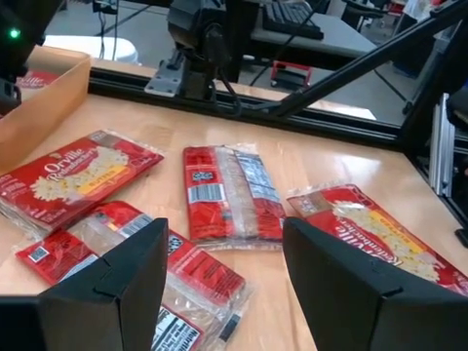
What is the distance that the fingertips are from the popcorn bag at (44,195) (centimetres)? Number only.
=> 24.3
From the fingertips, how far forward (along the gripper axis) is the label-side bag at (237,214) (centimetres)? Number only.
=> 18.9
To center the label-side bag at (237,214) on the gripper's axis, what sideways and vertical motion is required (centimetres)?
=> right by 3.1, then down by 8.7
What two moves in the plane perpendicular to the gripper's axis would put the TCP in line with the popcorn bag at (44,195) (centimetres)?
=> left by 15.4, then down by 6.1
